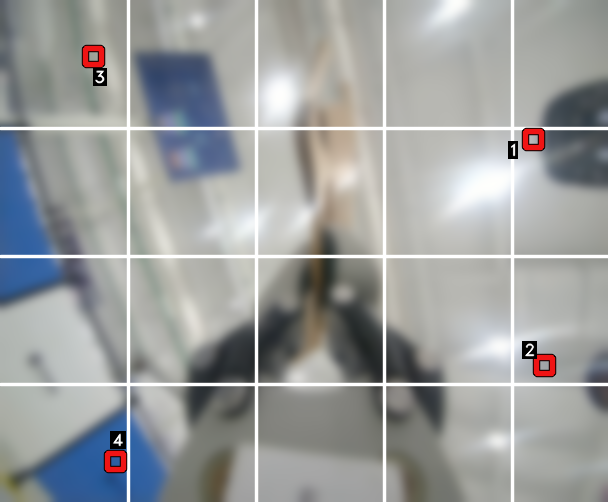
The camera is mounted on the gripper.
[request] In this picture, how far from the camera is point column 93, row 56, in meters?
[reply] Around 3.35 metres.
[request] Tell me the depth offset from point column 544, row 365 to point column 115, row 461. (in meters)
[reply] Around -1.74 metres.
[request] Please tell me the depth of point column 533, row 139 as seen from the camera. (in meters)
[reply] Around 2.96 metres.
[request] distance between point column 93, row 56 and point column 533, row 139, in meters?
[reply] Around 6.90 metres.
